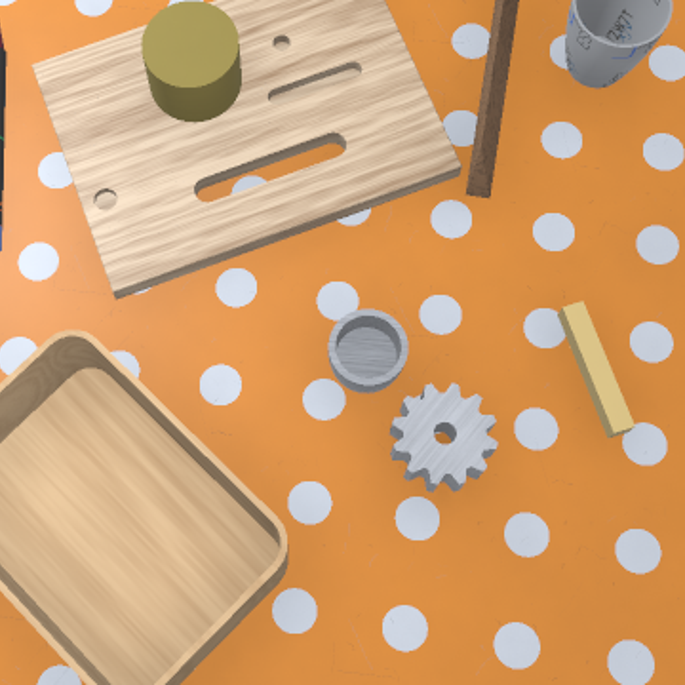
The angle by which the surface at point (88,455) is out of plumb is 90 deg.
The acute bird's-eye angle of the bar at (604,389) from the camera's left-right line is 72 deg.
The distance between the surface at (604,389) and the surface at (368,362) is 123 mm.
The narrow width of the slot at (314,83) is 10 mm.
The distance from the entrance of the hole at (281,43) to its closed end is 8 mm.
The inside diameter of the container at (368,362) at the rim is 34 mm.
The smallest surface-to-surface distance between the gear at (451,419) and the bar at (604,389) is 57 mm.
